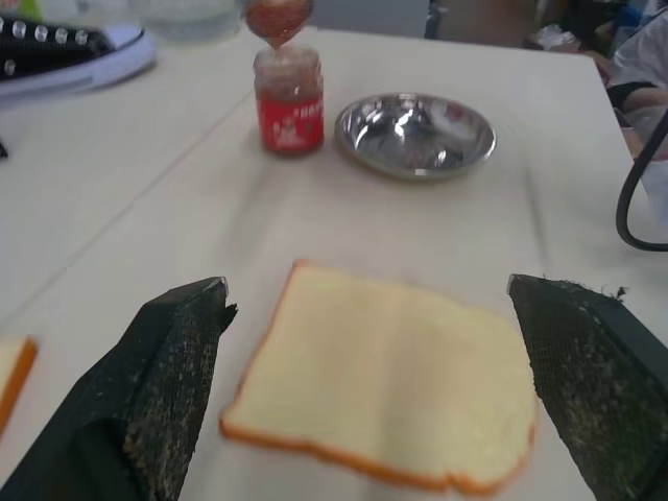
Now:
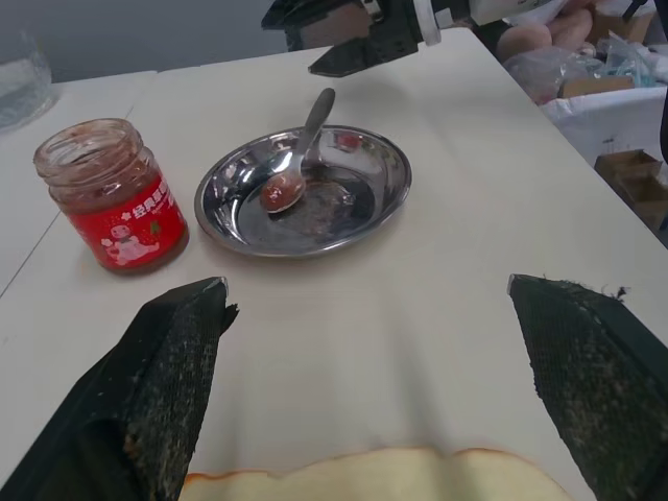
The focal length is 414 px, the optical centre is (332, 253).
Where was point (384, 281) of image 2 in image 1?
[449, 208]
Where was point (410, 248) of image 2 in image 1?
[476, 196]
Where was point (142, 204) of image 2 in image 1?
[307, 108]
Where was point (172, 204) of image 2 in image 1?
[322, 117]
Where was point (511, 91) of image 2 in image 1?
[606, 117]
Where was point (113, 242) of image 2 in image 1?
[280, 127]
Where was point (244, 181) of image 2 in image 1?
[373, 120]
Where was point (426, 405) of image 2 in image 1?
[451, 278]
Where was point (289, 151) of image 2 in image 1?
[411, 110]
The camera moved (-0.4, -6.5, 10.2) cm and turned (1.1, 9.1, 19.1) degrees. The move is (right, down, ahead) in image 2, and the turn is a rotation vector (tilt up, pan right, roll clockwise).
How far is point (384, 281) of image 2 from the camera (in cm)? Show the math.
Match in image 1: (449, 208)
Lens distortion: small
Without the rotation = (449, 208) rotated by (-1.1, -9.1, -19.1) degrees = (362, 193)
Disparity in y = 193 - 281 = -88 px
Pixels from centre = 193 - 253 = -60 px
Depth = (focal length · move down - pixels from centre · move ahead) / disparity = (414 · (-6.5) - (-60) · 10.2) / (-88) = (-2691 - (-612)) / (-88) = -2079 / (-88) = 23.6 cm
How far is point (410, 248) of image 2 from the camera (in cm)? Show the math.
Match in image 1: (476, 196)
Lens distortion: small
Without the rotation = (476, 196) rotated by (-1.1, -9.1, -19.1) degrees = (383, 174)
Disparity in y = 174 - 248 = -74 px
Pixels from centre = 174 - 253 = -79 px
Depth = (focal length · move down - pixels from centre · move ahead) / disparity = (414 · (-6.5) - (-79) · 10.2) / (-74) = (-2691 - (-805.8)) / (-74) = -1885.2 / (-74) = 25.5 cm
